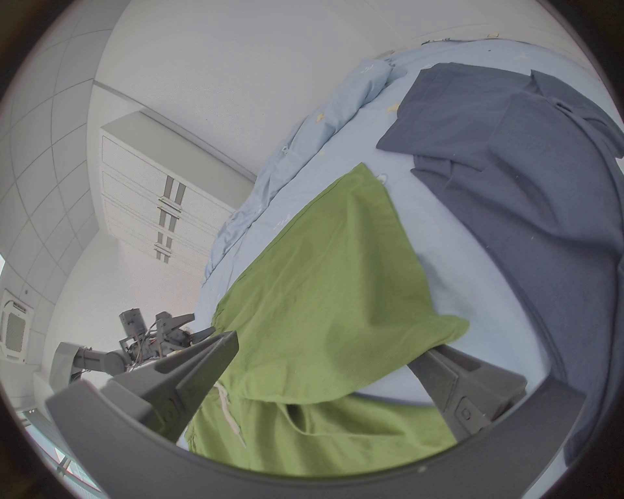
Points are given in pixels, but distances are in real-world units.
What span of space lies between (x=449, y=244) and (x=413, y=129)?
0.170 m

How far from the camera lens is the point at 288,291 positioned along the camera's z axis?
0.216 meters

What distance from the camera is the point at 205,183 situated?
3.851 ft

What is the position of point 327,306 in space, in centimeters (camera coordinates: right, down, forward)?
(1.5, 5.4, 15.5)

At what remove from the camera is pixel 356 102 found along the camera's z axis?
365 millimetres

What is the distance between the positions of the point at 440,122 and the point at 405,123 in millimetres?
60

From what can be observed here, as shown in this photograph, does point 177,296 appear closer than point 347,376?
No

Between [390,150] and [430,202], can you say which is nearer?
[430,202]

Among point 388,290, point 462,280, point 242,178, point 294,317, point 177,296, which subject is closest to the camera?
point 462,280

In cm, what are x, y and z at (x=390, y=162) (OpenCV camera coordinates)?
(10.3, -11.3, 19.3)

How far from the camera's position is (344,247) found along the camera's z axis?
0.593ft

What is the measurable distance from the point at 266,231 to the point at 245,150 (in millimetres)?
1359

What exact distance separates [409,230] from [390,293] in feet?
0.195

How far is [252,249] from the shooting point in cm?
47.1

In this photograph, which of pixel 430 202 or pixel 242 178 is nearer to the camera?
pixel 430 202

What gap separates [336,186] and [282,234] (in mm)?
138

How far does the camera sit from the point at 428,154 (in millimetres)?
140

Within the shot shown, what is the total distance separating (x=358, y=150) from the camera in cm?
27.3

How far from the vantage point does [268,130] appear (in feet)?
4.098

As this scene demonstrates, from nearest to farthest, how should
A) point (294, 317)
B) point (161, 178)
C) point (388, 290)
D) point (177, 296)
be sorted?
point (388, 290)
point (294, 317)
point (161, 178)
point (177, 296)

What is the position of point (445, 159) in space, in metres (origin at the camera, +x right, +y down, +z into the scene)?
(0.130, -0.088, 0.124)

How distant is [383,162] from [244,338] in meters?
0.314

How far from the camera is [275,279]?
0.267 metres
